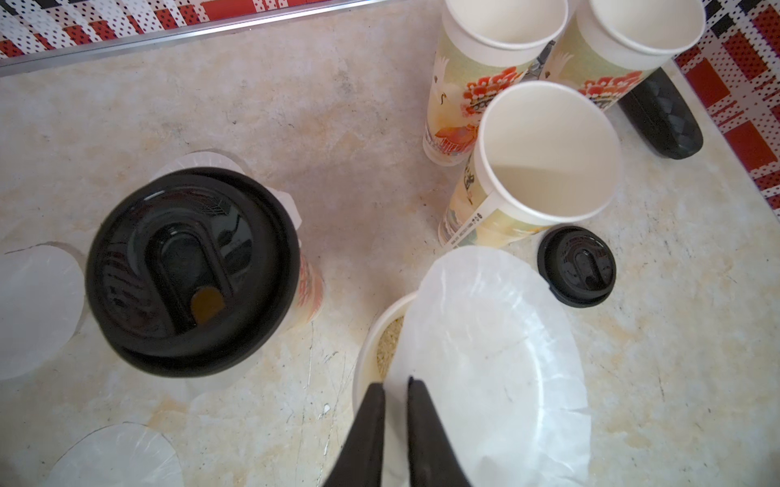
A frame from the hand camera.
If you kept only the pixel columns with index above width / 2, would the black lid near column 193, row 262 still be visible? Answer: no
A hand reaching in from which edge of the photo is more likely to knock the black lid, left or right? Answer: left
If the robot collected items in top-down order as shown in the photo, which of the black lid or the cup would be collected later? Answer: the black lid
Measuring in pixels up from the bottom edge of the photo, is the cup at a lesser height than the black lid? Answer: no
